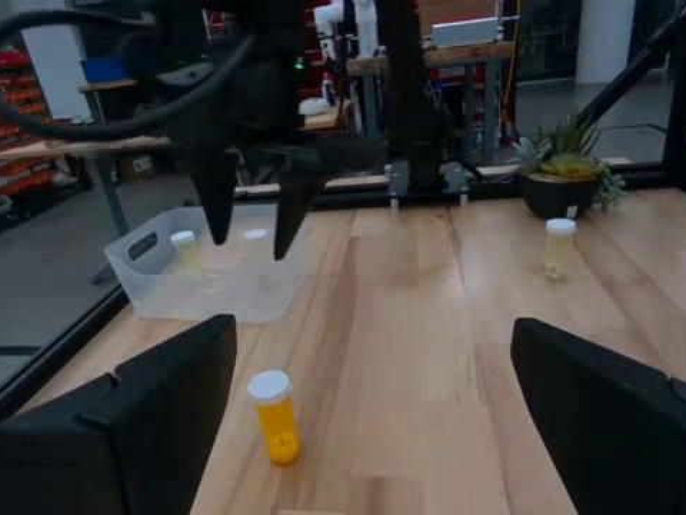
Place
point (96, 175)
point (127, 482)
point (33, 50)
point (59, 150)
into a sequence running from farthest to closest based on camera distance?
point (33, 50) → point (96, 175) → point (59, 150) → point (127, 482)

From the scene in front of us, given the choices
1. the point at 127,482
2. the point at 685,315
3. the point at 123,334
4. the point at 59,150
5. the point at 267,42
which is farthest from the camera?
the point at 59,150

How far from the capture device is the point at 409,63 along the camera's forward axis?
1.969 feet

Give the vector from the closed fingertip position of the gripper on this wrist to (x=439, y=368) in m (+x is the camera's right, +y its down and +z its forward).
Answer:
(0.068, 0.070, 0.267)

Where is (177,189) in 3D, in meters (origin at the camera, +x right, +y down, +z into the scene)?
(-1.429, -0.586, 3.996)

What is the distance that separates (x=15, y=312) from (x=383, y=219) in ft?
8.554

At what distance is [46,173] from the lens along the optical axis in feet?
14.042

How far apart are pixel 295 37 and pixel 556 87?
573.3 centimetres

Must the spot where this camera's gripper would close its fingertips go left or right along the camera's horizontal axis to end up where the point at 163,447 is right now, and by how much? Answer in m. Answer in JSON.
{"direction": "left", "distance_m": 0.038}

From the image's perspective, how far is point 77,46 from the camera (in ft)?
13.971

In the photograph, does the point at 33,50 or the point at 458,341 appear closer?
the point at 458,341

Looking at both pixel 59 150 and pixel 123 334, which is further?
pixel 59 150

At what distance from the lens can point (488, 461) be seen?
0.290 metres

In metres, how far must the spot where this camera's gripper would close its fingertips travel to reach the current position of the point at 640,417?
0.054

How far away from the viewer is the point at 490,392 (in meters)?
0.344

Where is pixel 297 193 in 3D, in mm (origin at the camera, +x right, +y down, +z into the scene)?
(-31, -43, 316)

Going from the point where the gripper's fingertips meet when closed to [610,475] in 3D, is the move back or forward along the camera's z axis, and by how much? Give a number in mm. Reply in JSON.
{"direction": "back", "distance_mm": 34}

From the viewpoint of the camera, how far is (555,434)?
0.297 ft

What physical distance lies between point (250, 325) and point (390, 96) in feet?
1.220

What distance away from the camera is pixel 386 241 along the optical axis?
62.3 centimetres

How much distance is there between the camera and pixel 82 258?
3093 mm

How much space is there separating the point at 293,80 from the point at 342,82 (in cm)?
233.5

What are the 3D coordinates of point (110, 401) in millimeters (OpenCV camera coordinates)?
(-32, 20, 64)

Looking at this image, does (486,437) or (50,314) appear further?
(50,314)

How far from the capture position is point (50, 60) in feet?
13.979

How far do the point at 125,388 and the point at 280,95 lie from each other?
0.827ft

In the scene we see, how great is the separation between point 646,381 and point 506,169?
2.394 feet
